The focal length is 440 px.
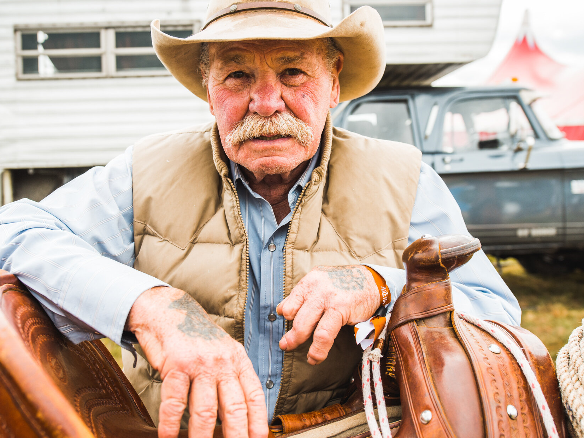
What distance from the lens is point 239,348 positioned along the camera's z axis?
2.77ft

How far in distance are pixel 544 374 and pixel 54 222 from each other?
4.03ft

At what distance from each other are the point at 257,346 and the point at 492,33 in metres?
4.67

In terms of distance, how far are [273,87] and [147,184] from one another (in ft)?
1.63

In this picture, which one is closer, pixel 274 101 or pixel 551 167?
pixel 274 101

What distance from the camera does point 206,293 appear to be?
4.11 feet

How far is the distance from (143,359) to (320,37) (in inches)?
43.3

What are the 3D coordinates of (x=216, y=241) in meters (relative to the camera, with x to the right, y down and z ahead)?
(-0.22, 0.07, 1.30)

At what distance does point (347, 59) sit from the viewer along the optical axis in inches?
59.4

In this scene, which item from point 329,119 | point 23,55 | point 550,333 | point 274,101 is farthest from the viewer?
point 23,55

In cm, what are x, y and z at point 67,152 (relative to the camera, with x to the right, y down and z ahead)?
(-245, -72, 467)

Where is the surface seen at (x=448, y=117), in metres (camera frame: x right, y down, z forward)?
(1.51, -0.99, 4.25)

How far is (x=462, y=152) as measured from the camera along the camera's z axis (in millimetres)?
4196

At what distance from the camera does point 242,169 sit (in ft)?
4.68

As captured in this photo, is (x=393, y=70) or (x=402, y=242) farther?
(x=393, y=70)

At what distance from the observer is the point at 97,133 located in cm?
471

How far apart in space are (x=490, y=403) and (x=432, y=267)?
25cm

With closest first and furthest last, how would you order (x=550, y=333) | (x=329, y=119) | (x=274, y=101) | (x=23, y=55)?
1. (x=274, y=101)
2. (x=329, y=119)
3. (x=550, y=333)
4. (x=23, y=55)

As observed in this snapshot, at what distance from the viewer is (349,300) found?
1.00 m

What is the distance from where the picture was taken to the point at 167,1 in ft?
14.9

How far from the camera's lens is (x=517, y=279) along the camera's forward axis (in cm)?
558

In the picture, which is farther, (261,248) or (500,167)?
(500,167)

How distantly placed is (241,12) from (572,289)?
5.21 m
